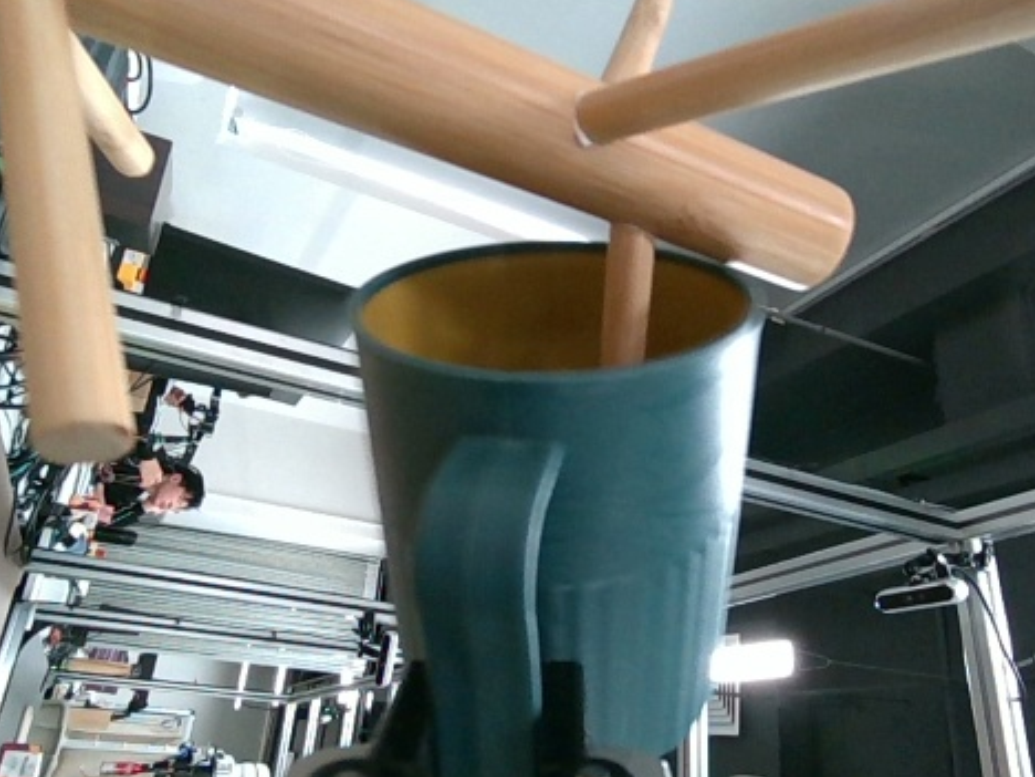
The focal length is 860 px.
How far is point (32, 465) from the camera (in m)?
1.40
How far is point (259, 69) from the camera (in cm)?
14.3
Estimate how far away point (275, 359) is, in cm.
78.1
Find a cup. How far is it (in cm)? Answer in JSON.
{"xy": [562, 490], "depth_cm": 13.2}
